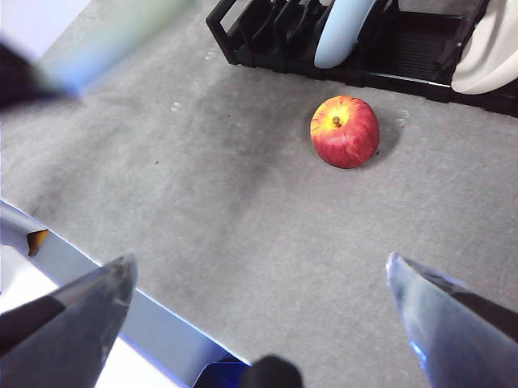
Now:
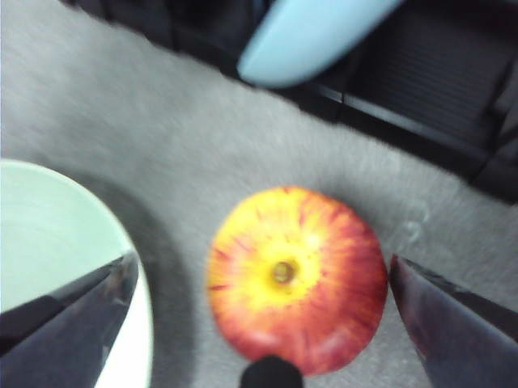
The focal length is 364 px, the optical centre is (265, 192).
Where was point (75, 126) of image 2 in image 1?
[246, 111]
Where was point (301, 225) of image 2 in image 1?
[341, 104]
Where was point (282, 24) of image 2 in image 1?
[326, 40]
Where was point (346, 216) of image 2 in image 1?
[356, 99]
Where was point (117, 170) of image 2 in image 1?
[266, 124]
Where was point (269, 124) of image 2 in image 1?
[332, 94]
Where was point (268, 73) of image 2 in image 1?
[325, 61]
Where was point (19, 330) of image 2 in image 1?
on the gripper
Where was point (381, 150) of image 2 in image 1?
[386, 94]
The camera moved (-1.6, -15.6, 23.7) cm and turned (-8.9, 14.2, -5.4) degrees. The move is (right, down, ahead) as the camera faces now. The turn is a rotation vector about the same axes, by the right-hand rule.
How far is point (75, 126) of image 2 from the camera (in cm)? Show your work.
Same point in image 1: (246, 111)
Lens distortion: small
Corrected for the turn = (246, 111) rotated by (8.9, -14.2, 5.4) degrees = (160, 38)
Shift in y = 38 - 126 = -88 px
Pixels from centre = 38 - 192 = -154 px
Depth = (focal length * move down - pixels from centre * move ahead) / shift = (364 * (-15.6) - (-154) * 23.7) / (-88) = (-5678.4 - (-3649.8)) / (-88) = -2028.6 / (-88) = 23.1 cm
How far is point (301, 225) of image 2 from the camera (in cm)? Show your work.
Same point in image 1: (341, 104)
Lens distortion: small
Corrected for the turn = (341, 104) rotated by (8.9, -14.2, 5.4) degrees = (262, 48)
Shift in y = 48 - 225 = -177 px
Pixels from centre = 48 - 192 = -144 px
Depth = (focal length * move down - pixels from centre * move ahead) / shift = (364 * (-15.6) - (-144) * 23.7) / (-177) = (-5678.4 - (-3412.8)) / (-177) = -2265.6 / (-177) = 12.8 cm
